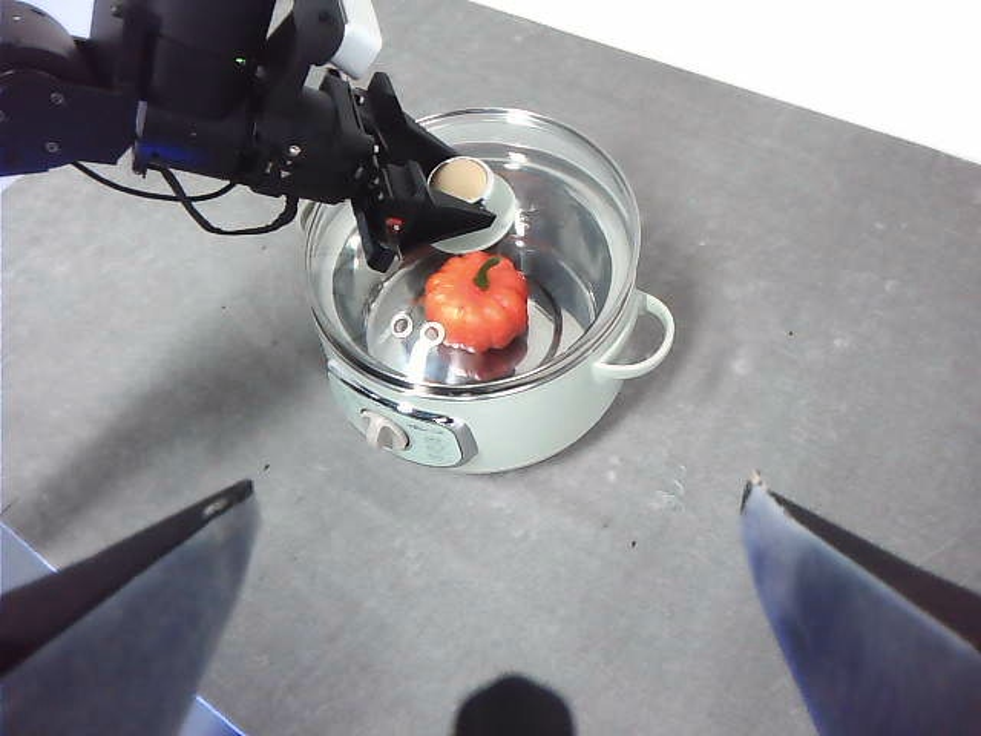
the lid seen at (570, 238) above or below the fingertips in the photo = above
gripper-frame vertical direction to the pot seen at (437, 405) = down
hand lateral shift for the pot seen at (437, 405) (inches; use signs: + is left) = 1.6
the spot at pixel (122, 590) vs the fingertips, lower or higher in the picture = lower
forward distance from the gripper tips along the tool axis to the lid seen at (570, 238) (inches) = 16.7
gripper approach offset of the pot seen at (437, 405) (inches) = 11.5
